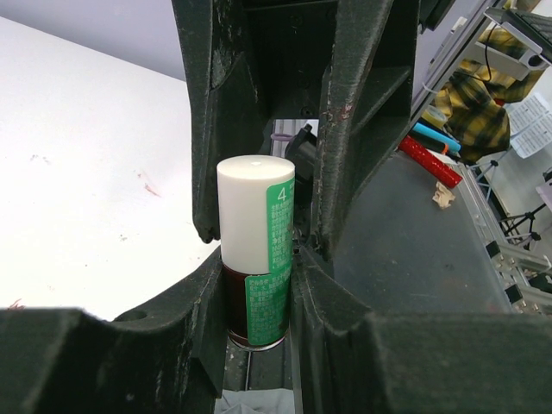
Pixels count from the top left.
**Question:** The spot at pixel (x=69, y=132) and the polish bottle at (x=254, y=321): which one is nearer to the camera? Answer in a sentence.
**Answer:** From the camera's viewpoint, the closer of the spot at pixel (x=69, y=132) and the polish bottle at (x=254, y=321) is the polish bottle at (x=254, y=321).

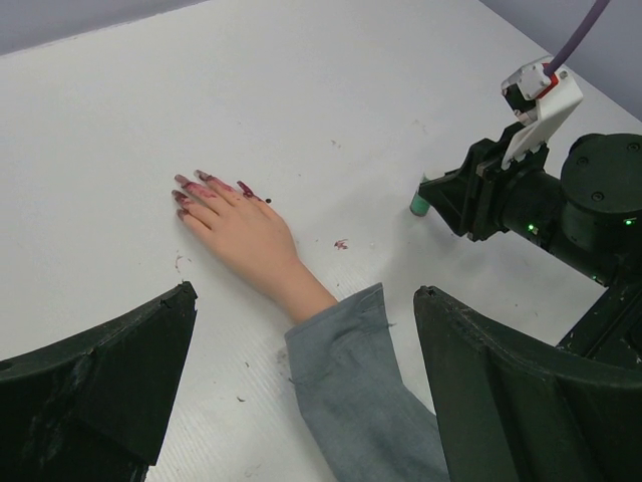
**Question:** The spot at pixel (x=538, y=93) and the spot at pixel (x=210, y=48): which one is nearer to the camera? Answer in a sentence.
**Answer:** From the camera's viewpoint, the closer of the spot at pixel (x=538, y=93) and the spot at pixel (x=210, y=48) is the spot at pixel (x=538, y=93).

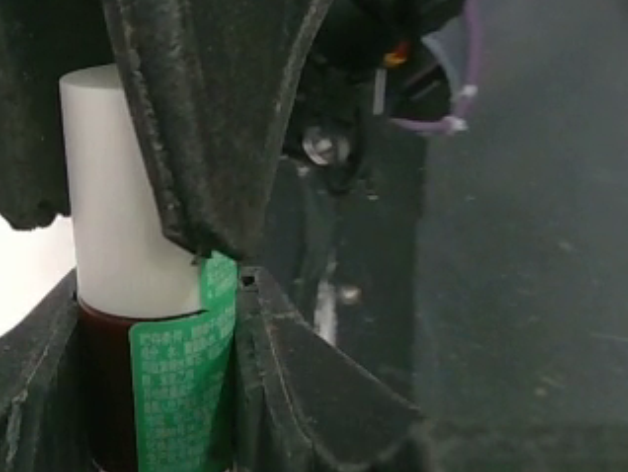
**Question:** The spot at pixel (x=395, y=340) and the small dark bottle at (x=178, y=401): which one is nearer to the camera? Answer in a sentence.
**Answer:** From the camera's viewpoint, the closer of the spot at pixel (x=395, y=340) and the small dark bottle at (x=178, y=401) is the small dark bottle at (x=178, y=401).

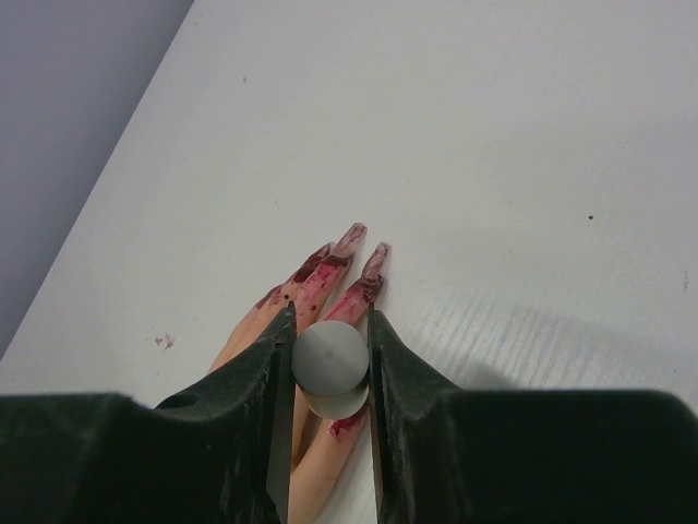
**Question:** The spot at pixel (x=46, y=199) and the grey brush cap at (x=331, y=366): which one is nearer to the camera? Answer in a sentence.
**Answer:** From the camera's viewpoint, the closer of the spot at pixel (x=46, y=199) and the grey brush cap at (x=331, y=366) is the grey brush cap at (x=331, y=366).

